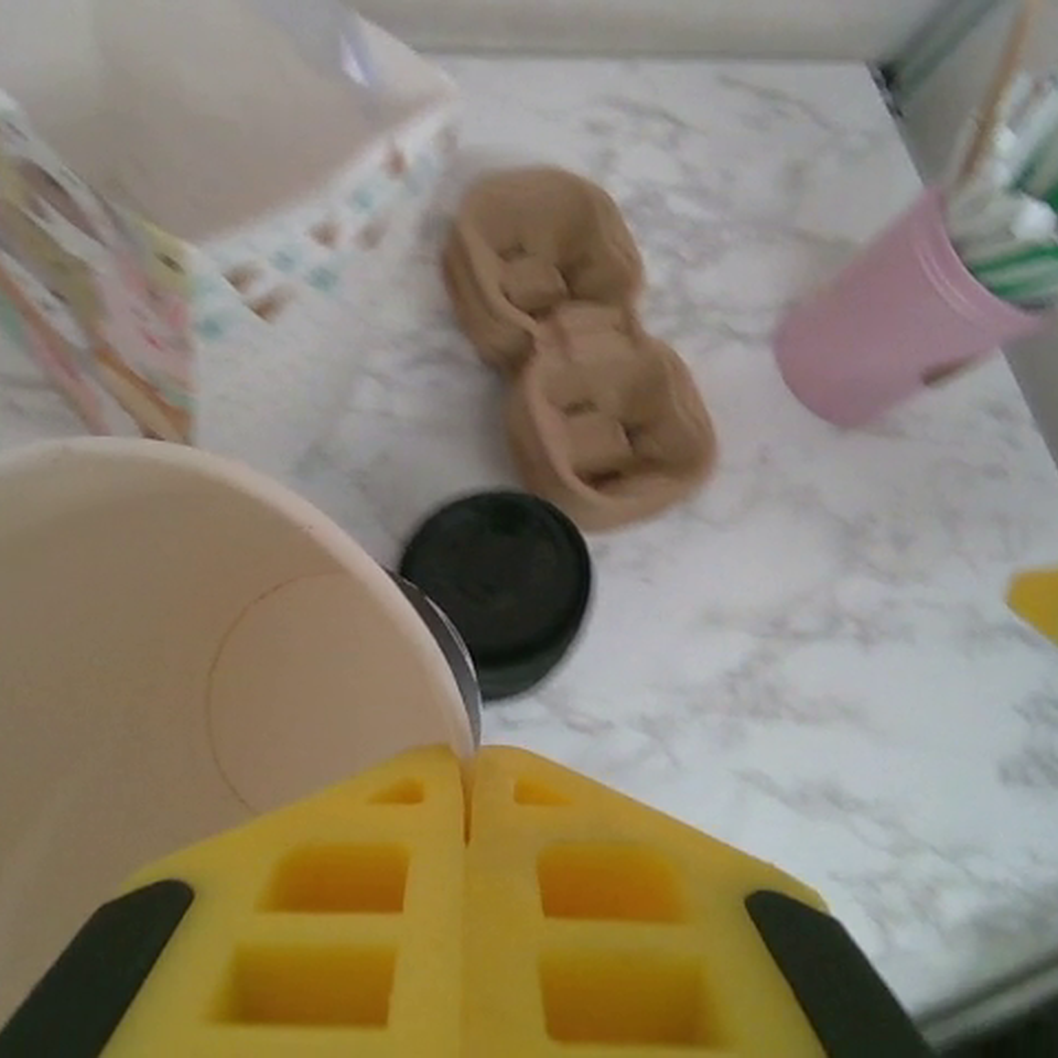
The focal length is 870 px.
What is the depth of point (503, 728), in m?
0.49
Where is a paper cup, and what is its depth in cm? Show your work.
Location: (902, 320)
Endpoints: (847, 270), (938, 383)
Size in pixels = sqrt((938 - 847)^2 + (383 - 270)^2) = 145 px
Actual size ≈ 9.6 cm
Depth = focal length * actual size / size in pixels = 870 * 9.6 / 145 = 57.6 cm
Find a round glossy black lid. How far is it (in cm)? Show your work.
Location: (501, 560)
Endpoints: (455, 502), (560, 657)
Size in pixels = sqrt((560 - 455)^2 + (657 - 502)^2) = 187 px
Actual size ≈ 8.3 cm
Depth = focal length * actual size / size in pixels = 870 * 8.3 / 187 = 38.6 cm
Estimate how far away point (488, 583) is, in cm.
37.1
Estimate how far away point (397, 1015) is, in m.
0.05
